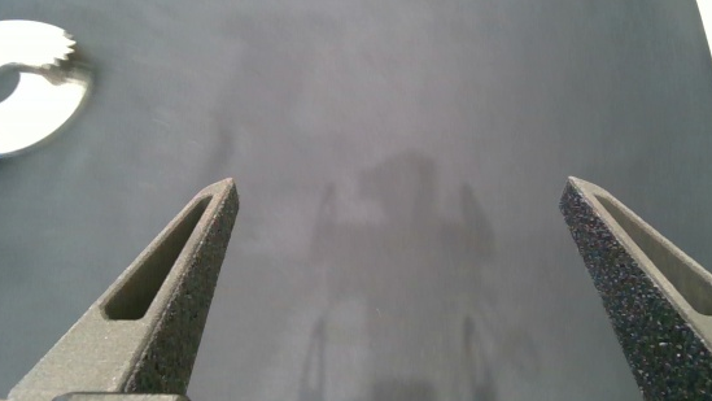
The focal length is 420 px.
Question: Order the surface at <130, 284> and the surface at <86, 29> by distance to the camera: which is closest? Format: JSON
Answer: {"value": "surface at <130, 284>"}

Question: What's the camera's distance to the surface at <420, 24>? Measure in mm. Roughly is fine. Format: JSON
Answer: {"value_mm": 393}

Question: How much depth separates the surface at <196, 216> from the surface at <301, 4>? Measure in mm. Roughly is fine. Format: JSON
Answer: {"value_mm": 299}

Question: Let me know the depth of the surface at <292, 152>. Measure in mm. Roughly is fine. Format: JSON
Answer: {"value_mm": 350}

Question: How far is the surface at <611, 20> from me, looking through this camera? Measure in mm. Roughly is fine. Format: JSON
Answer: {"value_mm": 388}

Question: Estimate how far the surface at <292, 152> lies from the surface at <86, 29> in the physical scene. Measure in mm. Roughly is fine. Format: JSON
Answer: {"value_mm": 245}

